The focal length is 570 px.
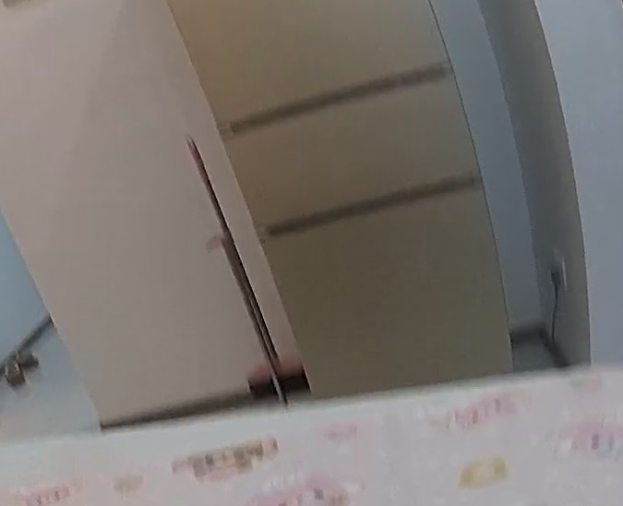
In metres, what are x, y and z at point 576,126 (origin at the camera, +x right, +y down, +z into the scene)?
(0.625, -0.331, 1.230)

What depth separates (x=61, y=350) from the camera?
3.20 meters

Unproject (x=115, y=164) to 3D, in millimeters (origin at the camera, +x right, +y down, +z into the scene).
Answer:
(-606, -302, 1729)

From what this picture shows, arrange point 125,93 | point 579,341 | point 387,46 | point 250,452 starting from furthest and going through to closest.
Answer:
point 125,93
point 579,341
point 387,46
point 250,452

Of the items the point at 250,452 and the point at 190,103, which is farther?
the point at 190,103

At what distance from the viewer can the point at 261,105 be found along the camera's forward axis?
3.903 ft

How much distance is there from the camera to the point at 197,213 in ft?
5.78

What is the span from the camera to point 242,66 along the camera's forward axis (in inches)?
45.82

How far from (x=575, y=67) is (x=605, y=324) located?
661 mm

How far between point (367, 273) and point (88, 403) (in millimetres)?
1671

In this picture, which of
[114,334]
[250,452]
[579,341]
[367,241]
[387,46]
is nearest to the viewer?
[250,452]

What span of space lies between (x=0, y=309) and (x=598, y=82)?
3.44m

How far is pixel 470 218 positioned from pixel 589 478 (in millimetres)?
946

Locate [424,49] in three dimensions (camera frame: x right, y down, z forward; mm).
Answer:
(242, -439, 1135)

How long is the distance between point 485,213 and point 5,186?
1.53 meters

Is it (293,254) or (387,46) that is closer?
(387,46)

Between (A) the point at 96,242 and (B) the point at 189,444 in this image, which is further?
(A) the point at 96,242

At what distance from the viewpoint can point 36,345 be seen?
11.409 ft

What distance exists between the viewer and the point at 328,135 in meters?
1.20

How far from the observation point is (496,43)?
154.5 cm

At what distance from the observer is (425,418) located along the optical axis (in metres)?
0.44

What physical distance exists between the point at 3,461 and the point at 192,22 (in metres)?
0.95

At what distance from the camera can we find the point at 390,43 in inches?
44.71
